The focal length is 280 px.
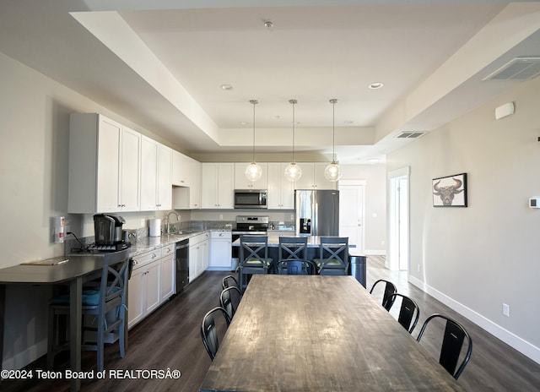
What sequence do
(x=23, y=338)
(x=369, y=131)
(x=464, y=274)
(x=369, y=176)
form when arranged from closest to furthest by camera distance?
(x=23, y=338) → (x=464, y=274) → (x=369, y=131) → (x=369, y=176)

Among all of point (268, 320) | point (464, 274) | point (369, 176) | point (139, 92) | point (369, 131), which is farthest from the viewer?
point (369, 176)

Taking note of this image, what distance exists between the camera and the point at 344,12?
222 centimetres

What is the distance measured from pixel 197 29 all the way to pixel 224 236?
4.28 metres

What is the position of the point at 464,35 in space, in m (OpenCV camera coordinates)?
(1.74, -1.43, 2.52)

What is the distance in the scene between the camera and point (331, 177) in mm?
4449

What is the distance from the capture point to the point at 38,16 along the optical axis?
1.81m

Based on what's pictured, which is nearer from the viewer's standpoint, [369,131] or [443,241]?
[443,241]

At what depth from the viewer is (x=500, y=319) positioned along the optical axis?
3.05m

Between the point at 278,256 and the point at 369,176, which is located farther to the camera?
the point at 369,176

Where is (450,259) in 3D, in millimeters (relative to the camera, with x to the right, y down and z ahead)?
(2570, 909, 4020)

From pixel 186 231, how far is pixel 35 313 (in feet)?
10.8

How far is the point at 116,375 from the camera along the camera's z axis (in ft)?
7.75

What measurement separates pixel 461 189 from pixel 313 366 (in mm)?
3504

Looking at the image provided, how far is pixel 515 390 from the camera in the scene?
2.18 metres

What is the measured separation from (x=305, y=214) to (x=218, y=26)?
4.21 m

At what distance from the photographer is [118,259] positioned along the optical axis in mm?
2457

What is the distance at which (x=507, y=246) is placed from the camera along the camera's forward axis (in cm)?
297

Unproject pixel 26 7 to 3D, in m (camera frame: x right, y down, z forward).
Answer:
(-1.49, -1.16, 1.73)

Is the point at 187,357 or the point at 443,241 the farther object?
the point at 443,241

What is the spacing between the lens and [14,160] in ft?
7.89

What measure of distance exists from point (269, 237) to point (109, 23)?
338 cm

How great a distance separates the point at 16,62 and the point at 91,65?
61cm
